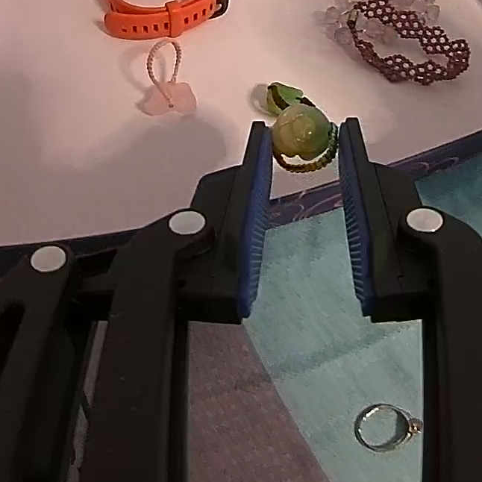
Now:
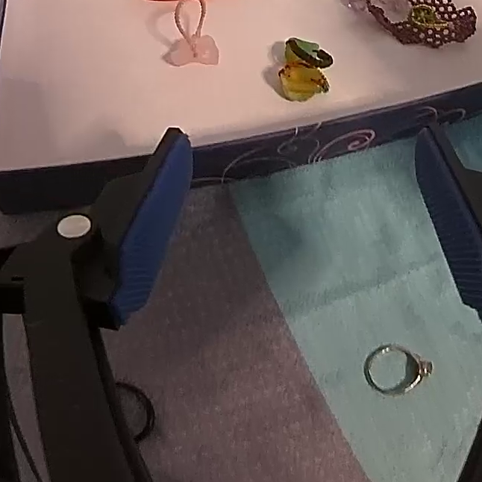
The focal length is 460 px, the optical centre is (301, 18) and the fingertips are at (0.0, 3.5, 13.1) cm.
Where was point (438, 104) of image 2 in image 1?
[433, 158]
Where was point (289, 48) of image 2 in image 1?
[271, 95]
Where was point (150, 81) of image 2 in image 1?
[124, 133]
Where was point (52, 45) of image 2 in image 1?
[23, 93]
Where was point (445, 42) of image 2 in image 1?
[437, 79]
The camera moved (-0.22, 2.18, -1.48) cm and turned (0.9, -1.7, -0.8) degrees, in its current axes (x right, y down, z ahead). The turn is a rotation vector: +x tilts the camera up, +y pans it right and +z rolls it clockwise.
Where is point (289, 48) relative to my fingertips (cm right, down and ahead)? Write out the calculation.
Same point in image 1: (271, 95)
Lens distortion: small
With the camera's turn undone = (271, 95) rotated by (-0.9, 1.7, 0.8) degrees = (283, 102)
Shift in y = 102 − 48 = 54 px
Pixels from centre = 102 − 18 = 84 px
Depth = (focal length × move down − pixels from centre × move ahead) / shift = (460 × 2.18 − 84 × (-1.48)) / 54 = (1002.8 − (-124.32)) / 54 = 1127.12 / 54 = 20.9 cm
Right of the camera = (x − centre x) × depth / focal length = (289 − 301) × 20.9 / 460 = -0.5 cm
Down from the camera = (y − centre y) × depth / focal length = (48 − 18) × 20.9 / 460 = 1.4 cm
From the fingertips = (right, down, depth) − fingertips = (-0.5, 1.4, 20.9) − (0.0, 3.5, 13.1) = (-0.5, -2.1, 7.8) cm
Would the fingertips close on that exact spot? no
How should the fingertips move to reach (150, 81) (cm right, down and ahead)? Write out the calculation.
Same point in image 1: (124, 133)
Lens distortion: too large to triangulate
Depth ≈ 19.2 cm
Right of the camera ≈ -6.6 cm
Down from the camera ≈ 2.8 cm
From the fingertips = (right, down, depth) − fingertips = (-6.6, 2.8, 19.2) − (0.0, 3.5, 13.1) = (-6.6, -0.7, 6.1) cm
Would the fingertips close on that exact spot? no
